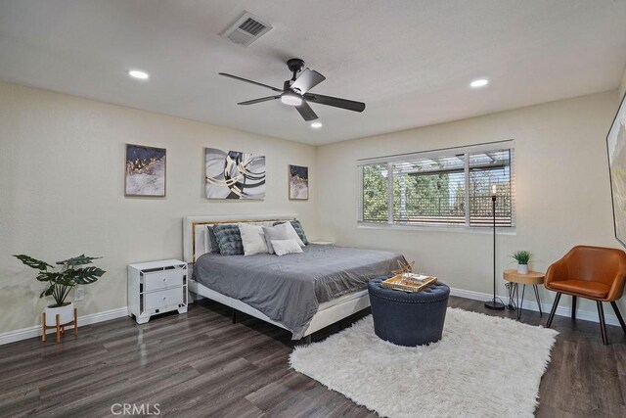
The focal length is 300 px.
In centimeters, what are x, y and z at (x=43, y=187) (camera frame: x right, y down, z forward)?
(-291, -23, 328)

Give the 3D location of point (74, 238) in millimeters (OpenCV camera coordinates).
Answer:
(-2711, 334, 3465)

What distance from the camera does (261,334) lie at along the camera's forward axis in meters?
3.21

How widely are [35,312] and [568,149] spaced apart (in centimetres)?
625

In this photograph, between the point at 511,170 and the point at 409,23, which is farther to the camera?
the point at 511,170

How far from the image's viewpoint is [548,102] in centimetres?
375

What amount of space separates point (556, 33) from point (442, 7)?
1.01 m

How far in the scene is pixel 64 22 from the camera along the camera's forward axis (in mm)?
2088

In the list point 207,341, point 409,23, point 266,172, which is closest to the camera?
point 409,23

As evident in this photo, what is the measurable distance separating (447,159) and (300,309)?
334 centimetres

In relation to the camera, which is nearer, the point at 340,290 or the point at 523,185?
the point at 340,290

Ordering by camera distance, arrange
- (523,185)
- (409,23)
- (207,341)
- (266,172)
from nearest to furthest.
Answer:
(409,23) → (207,341) → (523,185) → (266,172)

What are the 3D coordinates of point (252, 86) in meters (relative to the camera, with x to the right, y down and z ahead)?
(-0.64, -1.29, 3.22)

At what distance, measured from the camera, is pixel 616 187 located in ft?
9.13

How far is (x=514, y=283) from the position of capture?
397 centimetres

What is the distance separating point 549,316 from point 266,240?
358cm

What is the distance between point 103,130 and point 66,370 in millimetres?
2602

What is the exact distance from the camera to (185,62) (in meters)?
2.68

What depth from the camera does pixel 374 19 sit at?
81.8 inches

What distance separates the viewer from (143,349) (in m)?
2.87

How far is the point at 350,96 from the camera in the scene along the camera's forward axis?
3504 mm

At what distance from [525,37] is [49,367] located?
15.2 feet

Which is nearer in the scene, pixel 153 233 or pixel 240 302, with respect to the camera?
pixel 240 302
